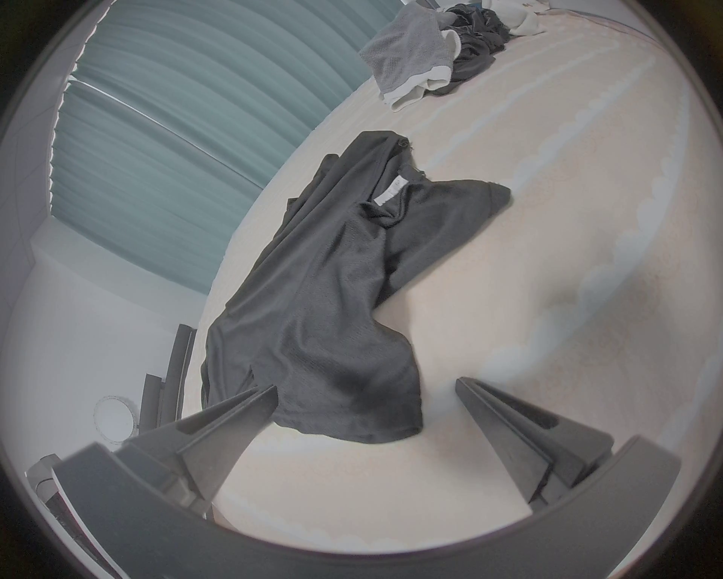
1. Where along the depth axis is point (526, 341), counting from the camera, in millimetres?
Roughly 67 millimetres.
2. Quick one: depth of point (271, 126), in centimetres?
Roughly 104.1 centimetres.
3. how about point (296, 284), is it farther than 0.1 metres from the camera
Yes.
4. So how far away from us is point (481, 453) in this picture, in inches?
Roughly 2.3 inches.
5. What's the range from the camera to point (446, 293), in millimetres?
Roughly 102 millimetres.
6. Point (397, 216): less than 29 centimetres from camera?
Yes.
